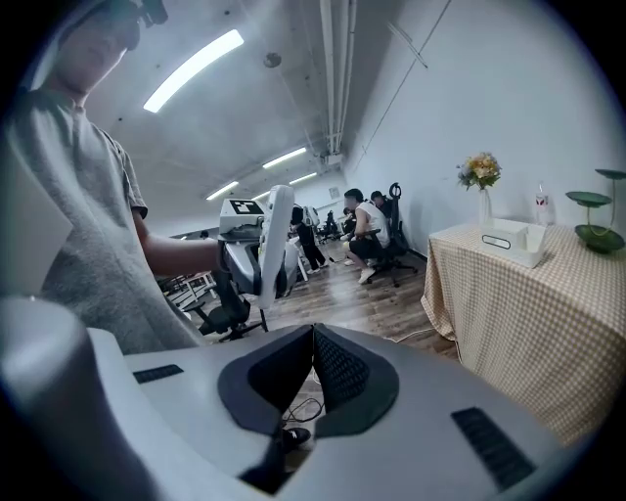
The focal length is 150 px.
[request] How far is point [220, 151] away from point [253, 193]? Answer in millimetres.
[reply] About 2177 mm, straight-line.
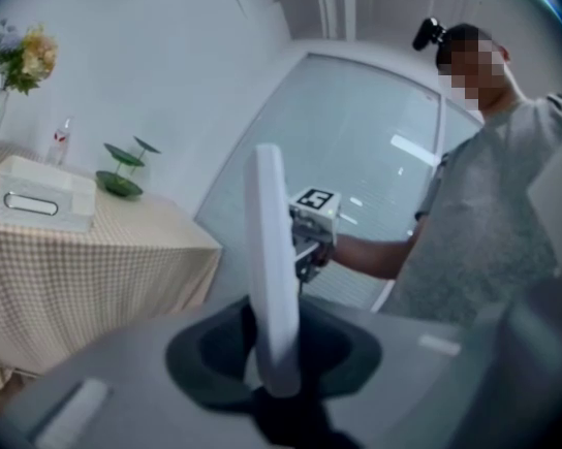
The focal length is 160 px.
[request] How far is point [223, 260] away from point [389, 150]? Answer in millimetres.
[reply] About 1071 mm, straight-line.
